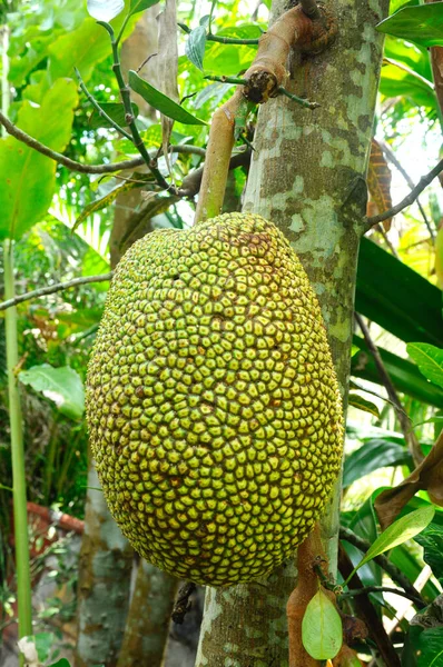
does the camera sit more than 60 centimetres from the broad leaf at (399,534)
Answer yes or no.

yes

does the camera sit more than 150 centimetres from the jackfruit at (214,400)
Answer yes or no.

no

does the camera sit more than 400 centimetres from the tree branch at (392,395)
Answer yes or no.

no

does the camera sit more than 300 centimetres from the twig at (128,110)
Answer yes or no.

no

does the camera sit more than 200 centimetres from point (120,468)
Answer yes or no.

no

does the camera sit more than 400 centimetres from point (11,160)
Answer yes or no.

no

